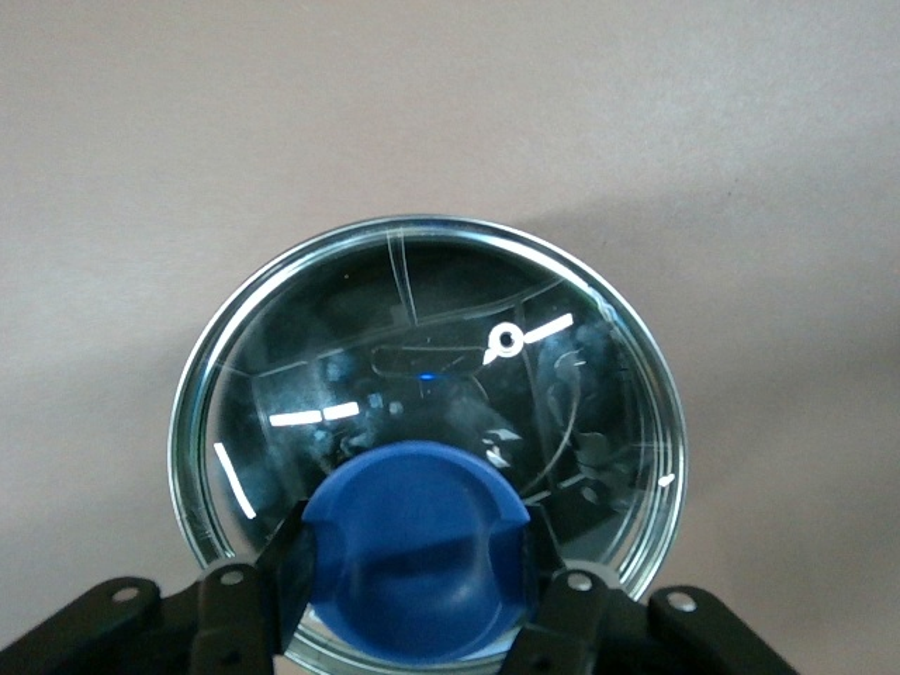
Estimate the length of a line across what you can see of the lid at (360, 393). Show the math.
True span ≈ 16.2 cm
Endpoints: (181, 380), (681, 417)
Span in the image = sqrt((681 - 181)^2 + (417 - 380)^2) = 501 px
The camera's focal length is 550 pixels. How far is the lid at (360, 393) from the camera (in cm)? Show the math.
Depth = focal length * true span / span in the image = 550 * 16.2 / 501 = 17.8 cm
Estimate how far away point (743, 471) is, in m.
0.300
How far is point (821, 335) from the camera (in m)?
0.286
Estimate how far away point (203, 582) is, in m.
0.112
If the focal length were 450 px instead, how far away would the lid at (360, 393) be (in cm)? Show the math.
Depth = focal length * true span / span in the image = 450 * 16.2 / 501 = 14.6 cm
